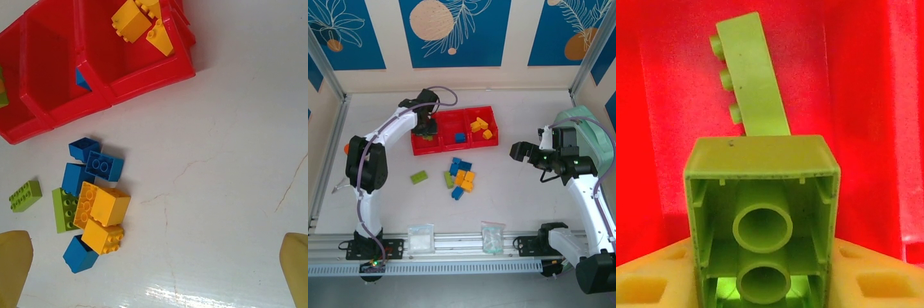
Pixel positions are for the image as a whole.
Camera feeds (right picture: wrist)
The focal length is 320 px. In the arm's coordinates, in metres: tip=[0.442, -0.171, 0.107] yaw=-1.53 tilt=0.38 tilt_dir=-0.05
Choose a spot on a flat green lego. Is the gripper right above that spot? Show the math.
Flat green lego: pixel (754, 76)
Spot straight below the gripper: (764, 255)
Error right in the image ≈ -0.002 m
Error up in the image ≈ 0.057 m
Image right, in the arm's axes = (cos(yaw), sin(yaw)) = (cos(-1.53), sin(-1.53)) = (0.041, -0.999)
Image up, in the arm's axes = (-sin(yaw), cos(yaw)) = (0.999, 0.041)
Move = error right × image right + error up × image up = -0.002 × (0.041, -0.999) + 0.057 × (0.999, 0.041) = (0.057, 0.004) m
Goal = tip + move = (0.442, -0.171) + (0.057, 0.004) = (0.499, -0.167) m
Length of the move = √(0.057² + 0.004²) = 0.057 m
Lined up (within 0.02 m)? 0.057 ≥ 0.02, so no
